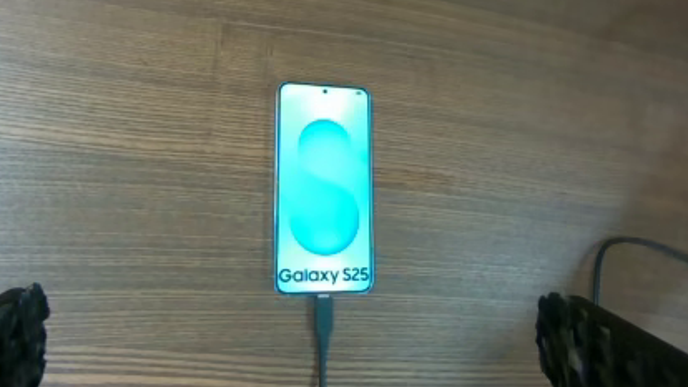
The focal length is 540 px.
Q1. Tell me the along-axis distance from the gripper's tips to the phone at x=324, y=185. Measure in centimetres. Number only.
A1. 25.3

Q2. Estimate how far the phone at x=324, y=185 sits to the left or right of the gripper tips. Measure in centimetres. Number only. Positive means right.
A2. 1.6

